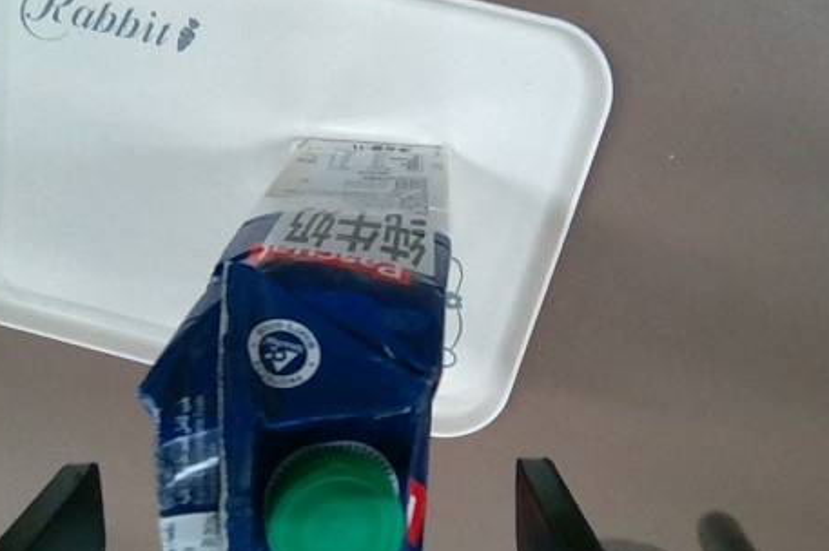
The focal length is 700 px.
Forward distance along the approach axis, fingertips to the cream tray at (x=98, y=178)? Reply in plain English.
The cream tray at (x=98, y=178) is 8.1 inches ahead.

The milk at (x=318, y=397) closer than 2 inches to the fingertips? True or false?
true

How far left or right of the fingertips is the cream tray at (x=98, y=178)? Reply in plain English.
Just about 4.7 inches to the left.

In the gripper frame, what's the up/down move from the current aim to the cream tray at (x=98, y=178)? Reply in plain English.
A correction of 2.2 inches up.

